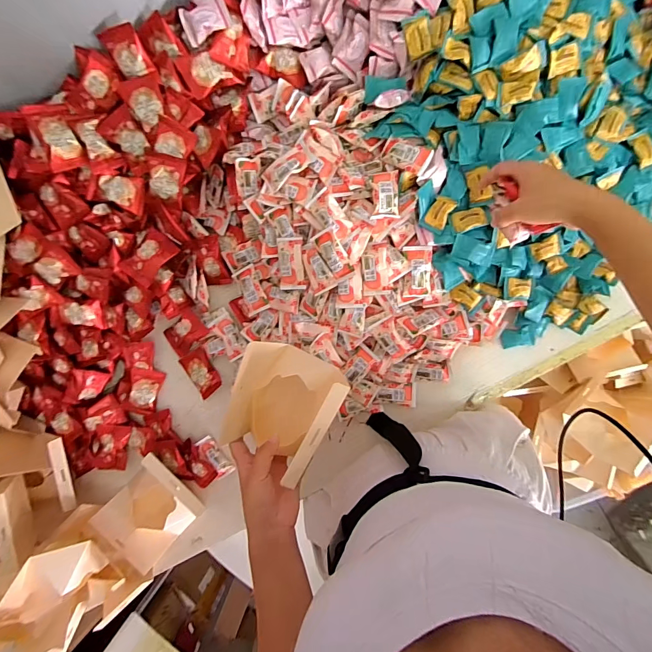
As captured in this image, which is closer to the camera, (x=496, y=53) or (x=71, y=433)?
(x=496, y=53)

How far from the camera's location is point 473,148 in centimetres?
47.9

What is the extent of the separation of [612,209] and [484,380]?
309mm

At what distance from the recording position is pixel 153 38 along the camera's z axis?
0.474 metres

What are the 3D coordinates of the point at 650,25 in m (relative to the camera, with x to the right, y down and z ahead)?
(0.434, -0.402, 0.490)

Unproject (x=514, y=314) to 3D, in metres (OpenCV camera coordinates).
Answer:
(0.286, -0.017, 0.555)

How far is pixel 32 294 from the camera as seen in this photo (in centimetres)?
53.9

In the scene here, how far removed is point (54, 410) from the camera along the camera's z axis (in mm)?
593

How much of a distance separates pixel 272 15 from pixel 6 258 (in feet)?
1.626

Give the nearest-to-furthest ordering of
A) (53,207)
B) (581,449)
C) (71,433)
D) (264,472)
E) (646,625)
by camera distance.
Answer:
(646,625), (264,472), (53,207), (71,433), (581,449)

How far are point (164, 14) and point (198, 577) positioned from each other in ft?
4.574

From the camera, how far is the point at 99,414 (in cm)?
59.5

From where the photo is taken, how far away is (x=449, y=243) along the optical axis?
507 mm

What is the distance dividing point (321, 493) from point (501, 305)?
0.401m

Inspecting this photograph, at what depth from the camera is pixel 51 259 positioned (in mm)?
526

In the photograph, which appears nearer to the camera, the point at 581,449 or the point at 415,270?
the point at 415,270

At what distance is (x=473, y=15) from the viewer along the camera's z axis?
1.468ft

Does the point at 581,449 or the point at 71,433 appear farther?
the point at 581,449

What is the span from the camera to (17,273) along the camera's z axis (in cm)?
53.9

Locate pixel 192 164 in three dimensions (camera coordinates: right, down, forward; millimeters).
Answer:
(-194, -236, 534)

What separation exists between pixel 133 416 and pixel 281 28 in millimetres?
619

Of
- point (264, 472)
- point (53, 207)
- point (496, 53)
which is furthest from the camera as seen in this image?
point (53, 207)

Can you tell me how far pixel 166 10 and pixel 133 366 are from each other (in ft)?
1.647
